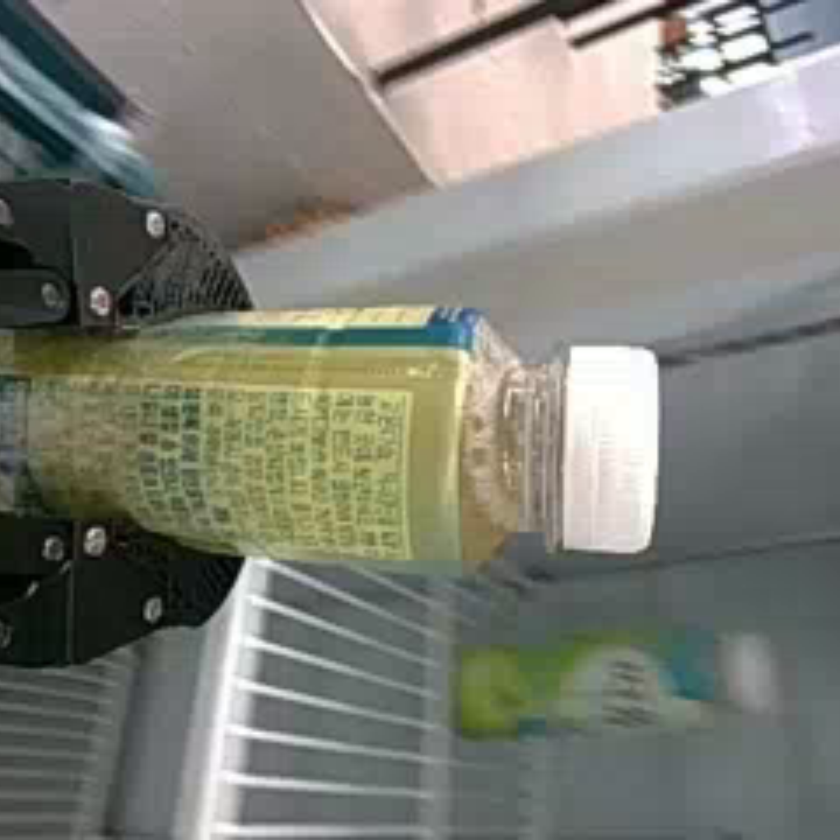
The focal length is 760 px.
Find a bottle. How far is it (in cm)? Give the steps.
Pixel: (344, 435)
Opposite edges: (255, 313), (255, 554)
Size in the image = 554 - 313 = 241 px
True size ≈ 4.7 cm
Distance = focal length · true size / size in the image = 760 · 4.7 / 241 = 14.8 cm
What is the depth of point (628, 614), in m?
0.591
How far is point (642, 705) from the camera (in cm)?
39.9
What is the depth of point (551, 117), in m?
1.431
